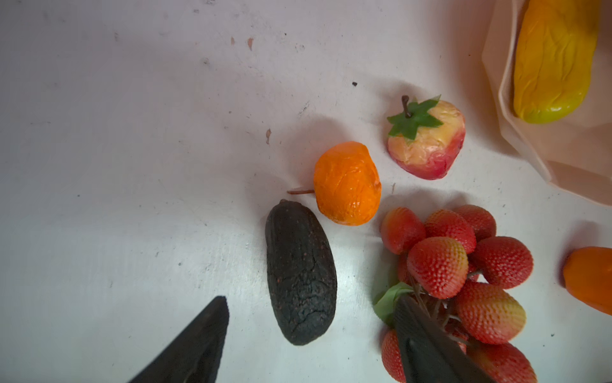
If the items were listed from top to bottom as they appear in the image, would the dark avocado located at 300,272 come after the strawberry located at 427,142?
yes
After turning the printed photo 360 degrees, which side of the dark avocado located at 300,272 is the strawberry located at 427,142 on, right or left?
right
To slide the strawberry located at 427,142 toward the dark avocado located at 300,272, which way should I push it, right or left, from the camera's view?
left
